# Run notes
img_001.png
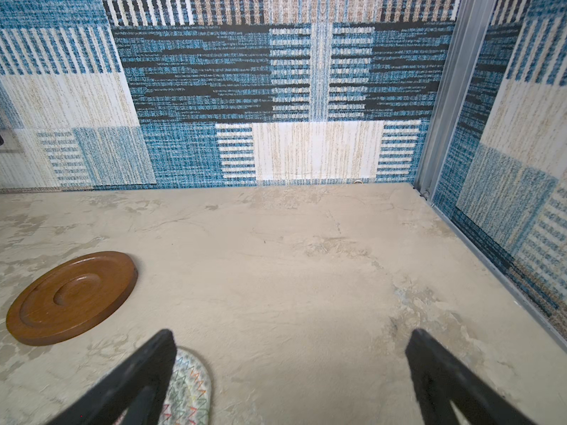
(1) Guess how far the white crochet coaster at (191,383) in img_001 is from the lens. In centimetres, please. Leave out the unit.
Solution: 19.6
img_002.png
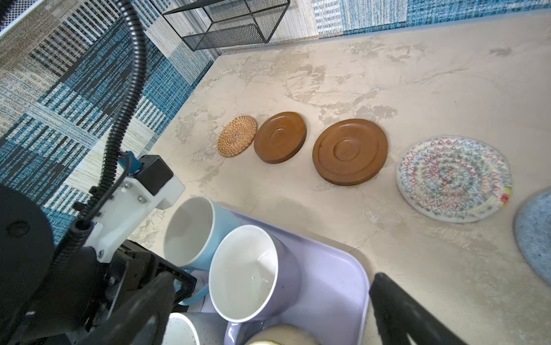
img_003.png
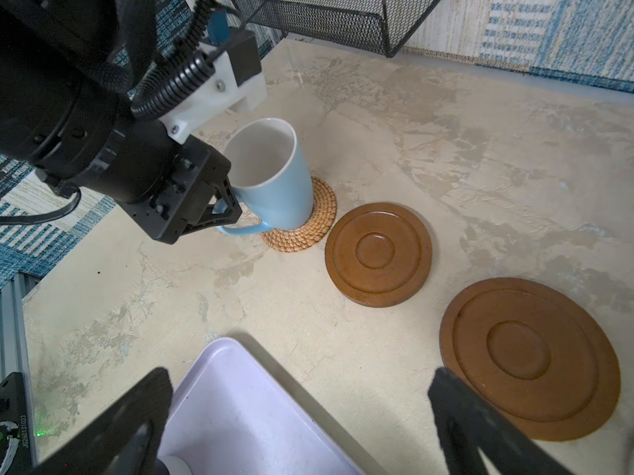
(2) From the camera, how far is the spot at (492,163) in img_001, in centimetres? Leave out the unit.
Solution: 34.5
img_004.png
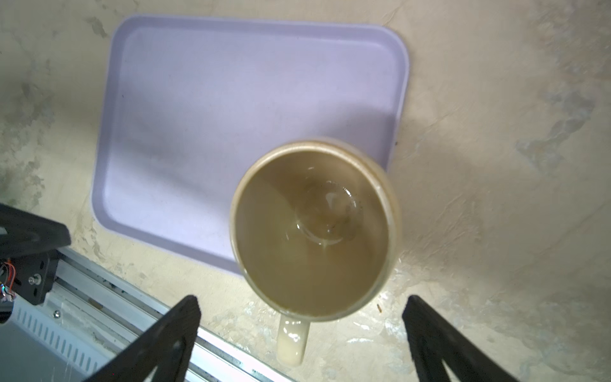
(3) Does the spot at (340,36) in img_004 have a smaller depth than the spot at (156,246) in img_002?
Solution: yes
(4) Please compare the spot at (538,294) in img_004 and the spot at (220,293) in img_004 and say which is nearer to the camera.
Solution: spot at (538,294) in img_004
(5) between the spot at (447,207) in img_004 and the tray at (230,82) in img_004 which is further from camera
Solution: tray at (230,82) in img_004
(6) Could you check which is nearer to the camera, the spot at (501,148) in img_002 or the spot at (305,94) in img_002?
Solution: spot at (501,148) in img_002
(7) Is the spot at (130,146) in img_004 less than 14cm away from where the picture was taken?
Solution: no
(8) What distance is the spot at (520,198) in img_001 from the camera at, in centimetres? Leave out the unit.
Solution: 30.4
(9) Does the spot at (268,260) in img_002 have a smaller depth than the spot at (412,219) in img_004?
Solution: no
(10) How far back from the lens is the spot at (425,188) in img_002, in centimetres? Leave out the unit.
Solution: 24.9
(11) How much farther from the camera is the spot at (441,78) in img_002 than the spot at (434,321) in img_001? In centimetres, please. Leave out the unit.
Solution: 8.0
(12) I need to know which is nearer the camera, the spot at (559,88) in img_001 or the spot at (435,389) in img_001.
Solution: spot at (435,389) in img_001
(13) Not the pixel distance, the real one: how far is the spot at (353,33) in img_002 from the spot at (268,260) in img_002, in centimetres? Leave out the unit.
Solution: 50.5
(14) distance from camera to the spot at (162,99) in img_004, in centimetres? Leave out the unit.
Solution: 23.3
